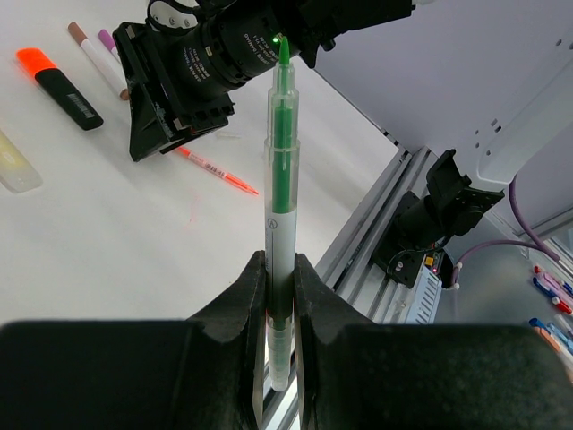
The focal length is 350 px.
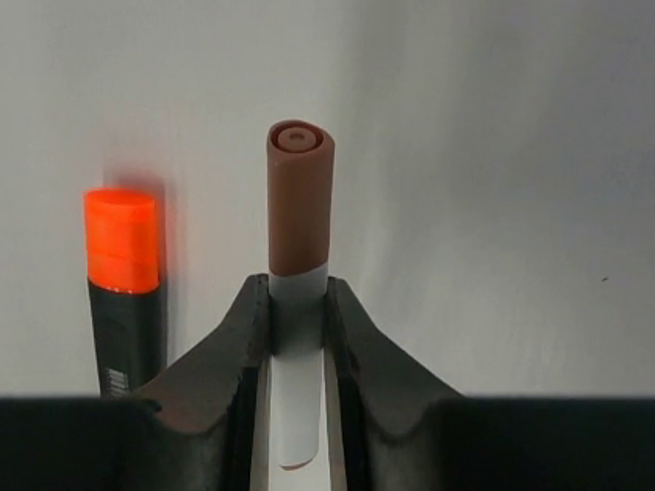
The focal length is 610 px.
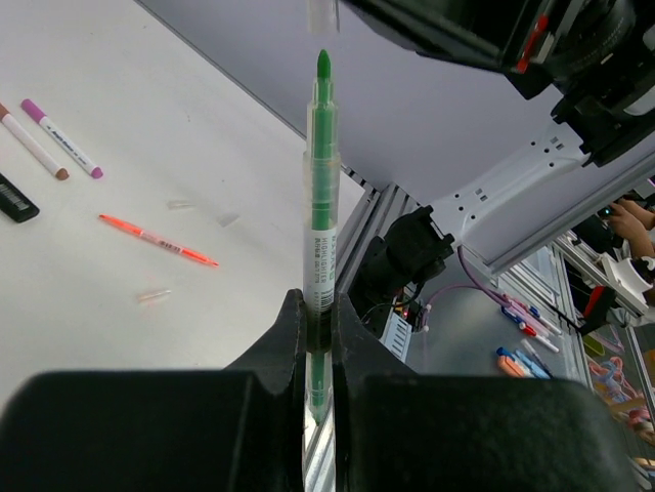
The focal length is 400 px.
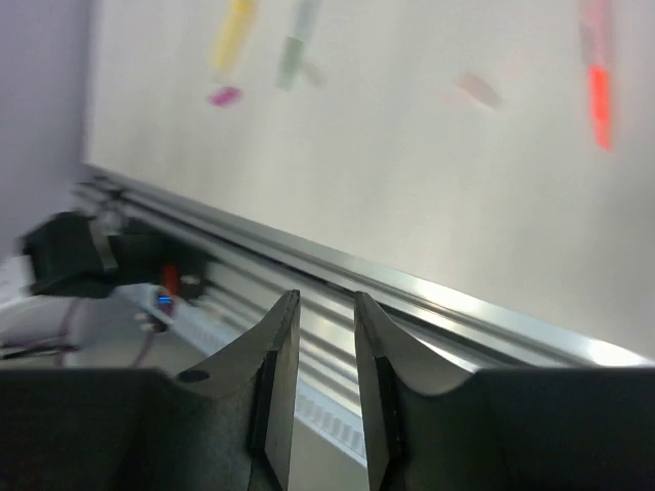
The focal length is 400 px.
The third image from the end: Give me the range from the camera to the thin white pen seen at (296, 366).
Looks like 14.6 cm.
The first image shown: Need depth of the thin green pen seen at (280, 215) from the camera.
Looks like 10.8 cm.
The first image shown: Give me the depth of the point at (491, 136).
Roughly 37.7 cm.
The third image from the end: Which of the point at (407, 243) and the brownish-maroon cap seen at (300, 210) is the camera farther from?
The point at (407, 243) is further.
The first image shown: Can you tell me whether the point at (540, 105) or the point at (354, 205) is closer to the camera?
The point at (540, 105), by the look of it.
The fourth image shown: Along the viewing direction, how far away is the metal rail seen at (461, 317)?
About 29.3 cm.
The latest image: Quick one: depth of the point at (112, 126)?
61.9 cm from the camera.
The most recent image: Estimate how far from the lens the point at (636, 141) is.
Maybe 22.4 cm.
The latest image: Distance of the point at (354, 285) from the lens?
34.8 cm, roughly.
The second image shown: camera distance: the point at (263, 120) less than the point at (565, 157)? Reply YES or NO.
NO
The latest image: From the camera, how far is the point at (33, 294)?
About 40.4 cm.
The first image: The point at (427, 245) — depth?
It's 50.5 cm away.
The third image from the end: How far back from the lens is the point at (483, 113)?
16.2 cm.
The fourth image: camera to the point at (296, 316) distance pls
Around 12.7 cm.
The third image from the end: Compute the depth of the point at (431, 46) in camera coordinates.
It's about 16.0 cm away.
